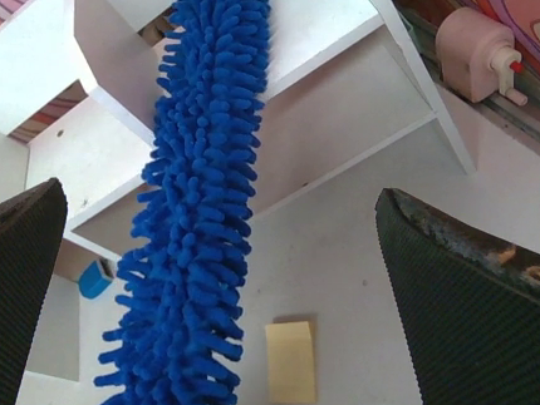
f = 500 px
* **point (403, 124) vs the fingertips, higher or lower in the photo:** higher
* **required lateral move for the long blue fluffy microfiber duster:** left
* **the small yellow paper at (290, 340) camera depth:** 0.514 meters
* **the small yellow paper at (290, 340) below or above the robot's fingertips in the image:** below
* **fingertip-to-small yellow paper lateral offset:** 0.068 meters to the right
